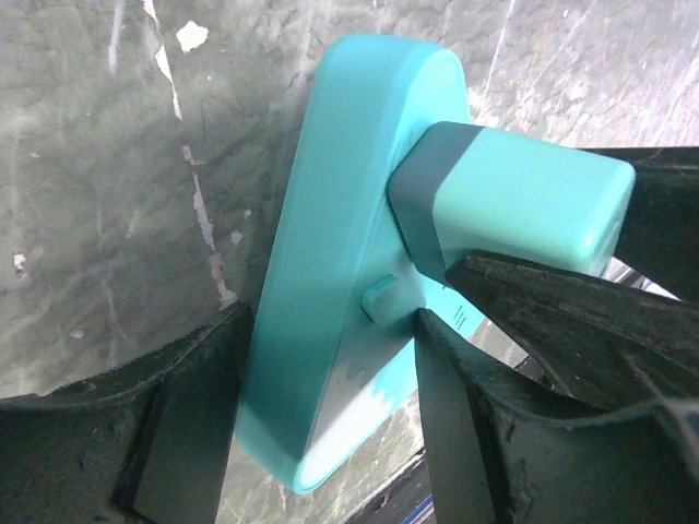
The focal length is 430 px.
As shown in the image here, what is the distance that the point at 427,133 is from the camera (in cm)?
10.2

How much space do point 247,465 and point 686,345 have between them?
17.1 centimetres

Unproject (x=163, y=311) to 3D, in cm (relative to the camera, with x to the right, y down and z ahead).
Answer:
(-5.9, 1.5, 13.6)

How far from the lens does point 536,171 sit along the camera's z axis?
3.39 inches

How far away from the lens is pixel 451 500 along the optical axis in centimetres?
9.2

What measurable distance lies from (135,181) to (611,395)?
12.7cm

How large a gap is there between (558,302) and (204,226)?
0.103 meters

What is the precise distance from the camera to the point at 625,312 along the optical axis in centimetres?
7.1

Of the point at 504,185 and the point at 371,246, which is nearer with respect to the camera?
the point at 504,185

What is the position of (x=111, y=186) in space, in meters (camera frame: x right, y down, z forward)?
(-0.063, -0.021, 0.114)

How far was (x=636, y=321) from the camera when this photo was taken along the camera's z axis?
6.9cm

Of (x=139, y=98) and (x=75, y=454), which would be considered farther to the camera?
(x=139, y=98)

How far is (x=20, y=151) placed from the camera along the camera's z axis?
3.89 inches

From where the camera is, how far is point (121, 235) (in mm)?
120

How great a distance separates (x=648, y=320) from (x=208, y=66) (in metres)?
0.120

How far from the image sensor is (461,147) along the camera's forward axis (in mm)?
94

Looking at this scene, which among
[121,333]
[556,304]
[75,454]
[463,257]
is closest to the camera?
[75,454]

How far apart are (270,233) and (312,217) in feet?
0.144

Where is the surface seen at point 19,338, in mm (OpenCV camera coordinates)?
(-87, 20, 112)

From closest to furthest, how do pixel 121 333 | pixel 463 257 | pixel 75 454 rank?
pixel 75 454
pixel 463 257
pixel 121 333

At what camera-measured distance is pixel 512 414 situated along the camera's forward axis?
2.60 inches

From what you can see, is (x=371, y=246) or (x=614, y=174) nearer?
(x=614, y=174)

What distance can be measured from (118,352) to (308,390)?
61mm
